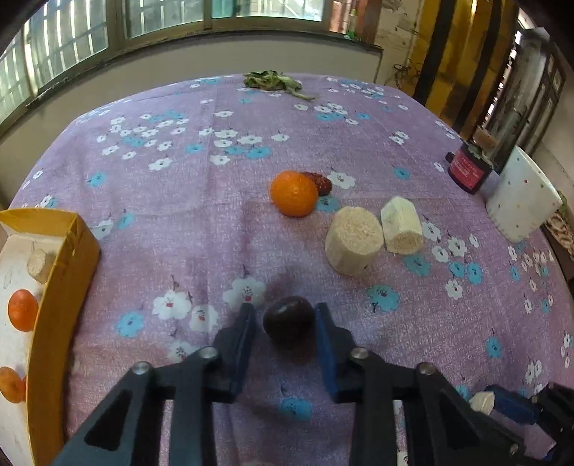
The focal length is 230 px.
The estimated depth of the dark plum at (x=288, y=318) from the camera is 10.7 cm.
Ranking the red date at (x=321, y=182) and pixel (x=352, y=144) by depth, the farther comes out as pixel (x=352, y=144).
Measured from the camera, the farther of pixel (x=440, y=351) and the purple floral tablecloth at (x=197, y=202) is the purple floral tablecloth at (x=197, y=202).
